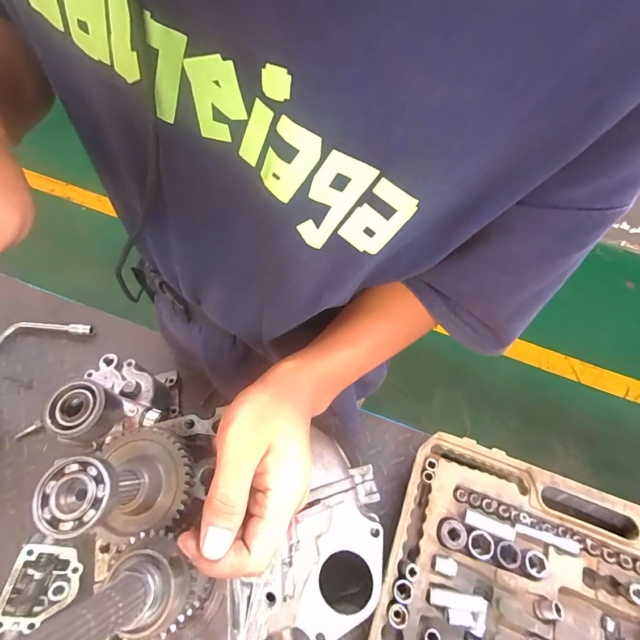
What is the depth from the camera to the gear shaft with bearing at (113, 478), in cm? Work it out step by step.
Edge pixels: (31, 505), (193, 472)
Actual size across the line of sight: about 10.2 cm
Size in pixels = sqrt((193 - 31)^2 + (505 - 472)^2) = 165 px
Focal length: about 360 px
Depth = focal length * actual size / size in pixels = 360 * 10.2 / 165 = 22.3 cm
